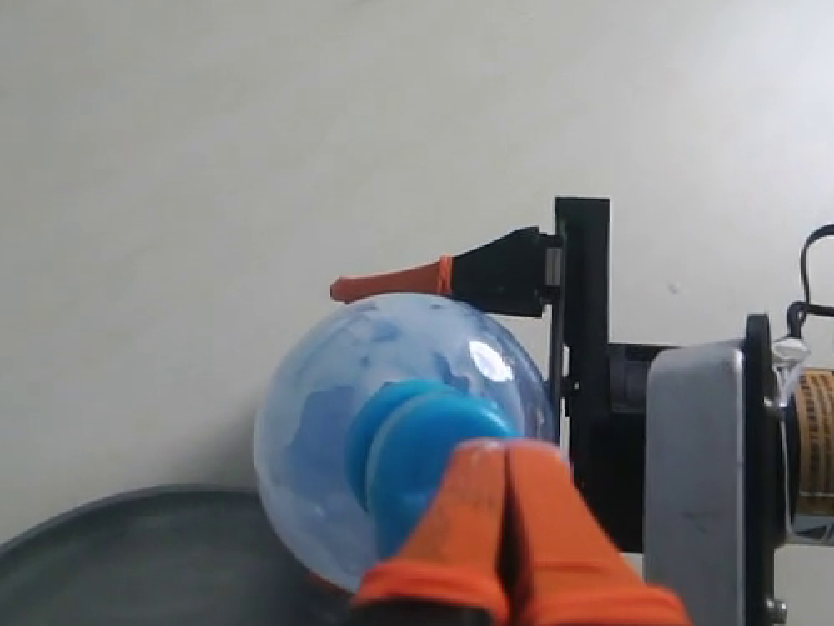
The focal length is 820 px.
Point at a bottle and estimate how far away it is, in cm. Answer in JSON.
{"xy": [427, 358], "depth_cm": 22.4}
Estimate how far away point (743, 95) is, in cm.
53.9
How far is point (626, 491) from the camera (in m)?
0.256
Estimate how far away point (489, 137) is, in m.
0.480
